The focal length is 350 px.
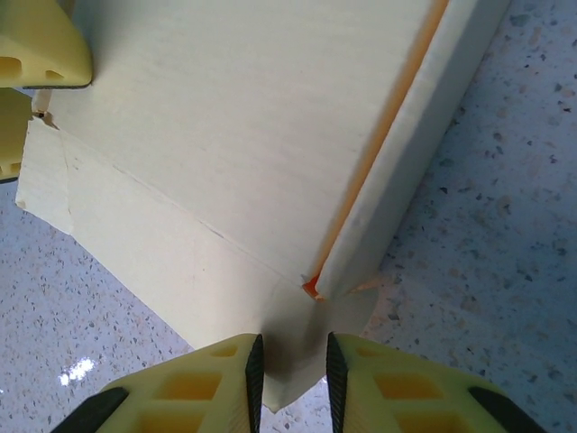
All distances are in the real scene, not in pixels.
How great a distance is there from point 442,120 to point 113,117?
10.7cm

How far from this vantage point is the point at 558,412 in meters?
0.09

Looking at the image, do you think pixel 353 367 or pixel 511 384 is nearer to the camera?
pixel 353 367

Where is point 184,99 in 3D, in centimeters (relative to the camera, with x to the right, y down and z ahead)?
(-3.2, -3.6, 10.6)

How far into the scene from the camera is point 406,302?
0.362ft

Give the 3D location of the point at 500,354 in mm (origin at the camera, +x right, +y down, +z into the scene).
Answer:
(59, 37, 97)

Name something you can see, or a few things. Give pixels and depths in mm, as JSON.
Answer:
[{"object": "box", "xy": [234, 117], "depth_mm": 96}]

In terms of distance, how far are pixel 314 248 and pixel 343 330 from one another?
0.111 ft

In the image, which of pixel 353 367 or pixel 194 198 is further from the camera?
pixel 194 198

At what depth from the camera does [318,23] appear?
0.08m

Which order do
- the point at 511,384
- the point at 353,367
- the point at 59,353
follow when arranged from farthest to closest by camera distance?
the point at 59,353 → the point at 511,384 → the point at 353,367

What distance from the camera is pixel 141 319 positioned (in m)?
0.17

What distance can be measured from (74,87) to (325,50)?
0.332ft

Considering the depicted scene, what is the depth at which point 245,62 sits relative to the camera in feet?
0.31

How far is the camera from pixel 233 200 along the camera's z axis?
95mm

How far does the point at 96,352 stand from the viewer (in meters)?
0.19

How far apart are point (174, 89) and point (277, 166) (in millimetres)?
47

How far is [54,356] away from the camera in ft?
0.69
